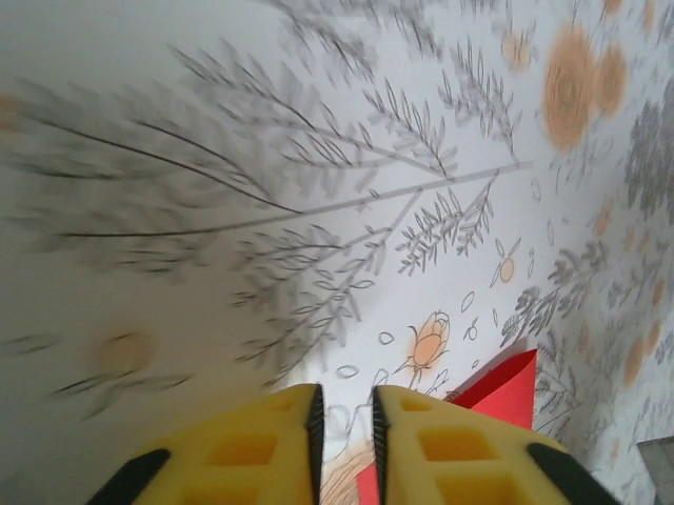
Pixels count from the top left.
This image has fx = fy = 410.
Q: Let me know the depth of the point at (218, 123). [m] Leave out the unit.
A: 0.080
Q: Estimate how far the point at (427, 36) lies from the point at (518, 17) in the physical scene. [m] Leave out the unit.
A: 0.048
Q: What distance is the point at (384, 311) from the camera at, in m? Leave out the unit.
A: 0.118
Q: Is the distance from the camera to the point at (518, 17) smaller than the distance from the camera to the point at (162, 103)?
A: No
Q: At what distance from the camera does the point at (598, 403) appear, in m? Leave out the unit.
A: 0.255
